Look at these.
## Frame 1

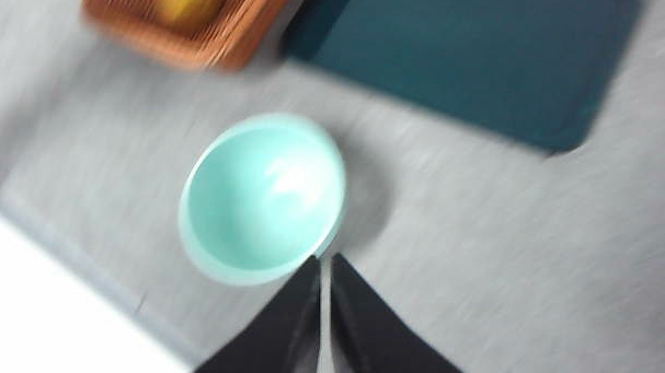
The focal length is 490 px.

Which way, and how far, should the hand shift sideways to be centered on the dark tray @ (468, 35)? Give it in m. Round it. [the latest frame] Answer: 0.12 meters to the right
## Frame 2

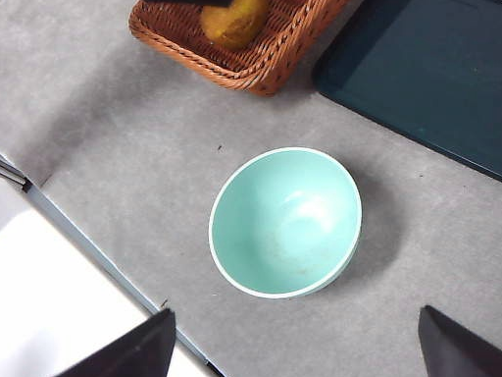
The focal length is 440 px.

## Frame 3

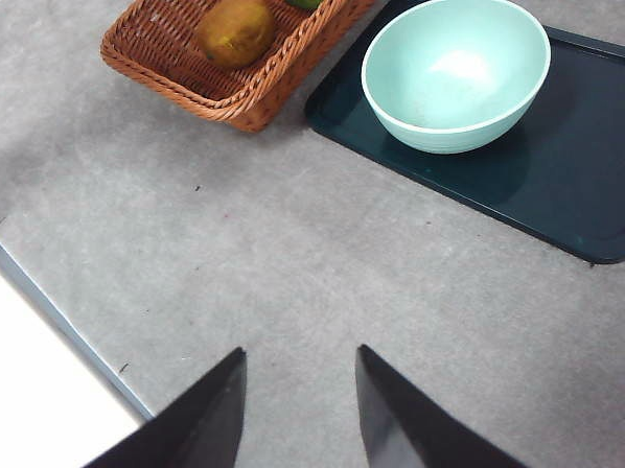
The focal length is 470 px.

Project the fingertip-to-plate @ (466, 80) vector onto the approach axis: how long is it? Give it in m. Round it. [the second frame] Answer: about 0.29 meters
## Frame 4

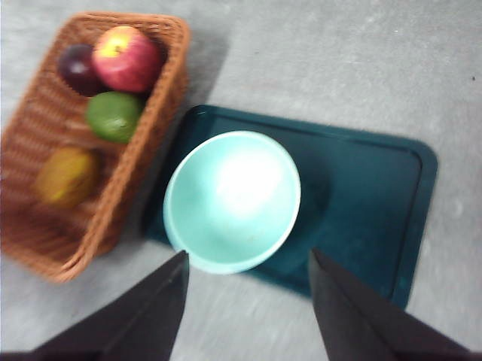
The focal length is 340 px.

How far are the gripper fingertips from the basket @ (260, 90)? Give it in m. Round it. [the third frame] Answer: about 0.27 meters
